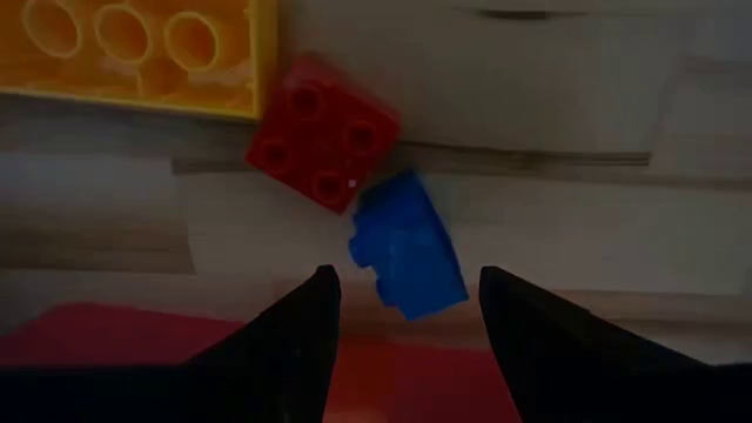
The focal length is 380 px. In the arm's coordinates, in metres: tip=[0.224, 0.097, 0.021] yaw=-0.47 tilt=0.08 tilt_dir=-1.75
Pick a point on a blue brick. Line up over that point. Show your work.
Blue brick: at (404, 249)
Spot straight below the gripper: (413, 281)
Gap right in the picture ≈ -0.003 m
Gap up in the picture ≈ 0.013 m
Picture right, in the arm's axes = (cos(yaw), sin(yaw)) = (cos(-0.47), sin(-0.47)) = (0.892, -0.453)
Picture up, in the arm's axes = (-sin(yaw), cos(yaw)) = (0.453, 0.892)
Move = gap right * picture right + gap up * picture up = -0.003 * (0.892, -0.453) + 0.013 * (0.453, 0.892) = (0.003, 0.013) m
Target = tip + move = (0.224, 0.097) + (0.003, 0.013) = (0.227, 0.110) m
Length of the move = sqrt(0.003^2 + 0.013^2) = 0.013 m
Lined up before moving (within 0.02 m)? 0.013 < 0.02, so yes
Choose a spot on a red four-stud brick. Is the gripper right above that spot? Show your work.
Red four-stud brick: at (323, 133)
Spot straight below the gripper: (413, 281)
Gap right in the picture ≈ -0.023 m
Gap up in the picture ≈ 0.041 m
Picture right, in the arm's axes = (cos(yaw), sin(yaw)) = (cos(-0.47), sin(-0.47)) = (0.892, -0.453)
Picture up, in the arm's axes = (-sin(yaw), cos(yaw)) = (0.453, 0.892)
Move = gap right * picture right + gap up * picture up = -0.023 * (0.892, -0.453) + 0.041 * (0.453, 0.892) = (-0.002, 0.047) m
Target = tip + move = (0.224, 0.097) + (-0.002, 0.047) = (0.222, 0.144) m
Length of the move = sqrt((-0.002)^2 + 0.047^2) = 0.047 m
Lined up (within 0.02 m)? 0.047 >= 0.02, so no
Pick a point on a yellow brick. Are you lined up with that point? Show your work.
Yellow brick: at (134, 53)
Spot straight below the gripper: (413, 281)
Gap right in the picture ≈ -0.068 m
Gap up in the picture ≈ 0.061 m
Picture right, in the arm's axes = (cos(yaw), sin(yaw)) = (cos(-0.47), sin(-0.47)) = (0.892, -0.453)
Picture up, in the arm's axes = (-sin(yaw), cos(yaw)) = (0.453, 0.892)
Move = gap right * picture right + gap up * picture up = -0.068 * (0.892, -0.453) + 0.061 * (0.453, 0.892) = (-0.033, 0.085) m
Target = tip + move = (0.224, 0.097) + (-0.033, 0.085) = (0.191, 0.182) m
Length of the move = sqrt((-0.033)^2 + 0.085^2) = 0.091 m
Lined up (within 0.02 m)? 0.091 >= 0.02, so no
